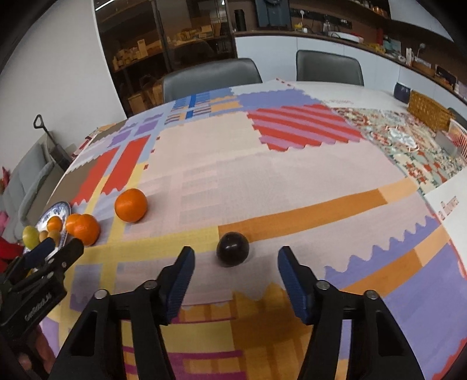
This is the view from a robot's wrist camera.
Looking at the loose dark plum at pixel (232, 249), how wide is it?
Around 0.025 m, I'd say.

